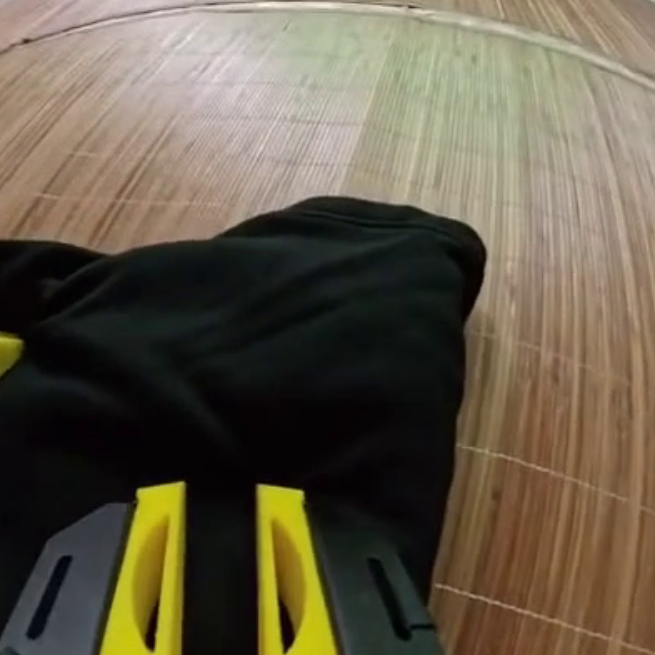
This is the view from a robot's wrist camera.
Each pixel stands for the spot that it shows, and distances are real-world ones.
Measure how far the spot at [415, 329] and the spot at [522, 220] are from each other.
170 millimeters
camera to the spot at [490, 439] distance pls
211 millimeters
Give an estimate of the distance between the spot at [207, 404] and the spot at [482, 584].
134 millimeters
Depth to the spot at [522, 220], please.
301 millimeters
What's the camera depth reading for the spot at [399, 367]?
166 millimeters
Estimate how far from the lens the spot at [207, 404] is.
156 millimeters
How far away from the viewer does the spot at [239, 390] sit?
157 millimeters
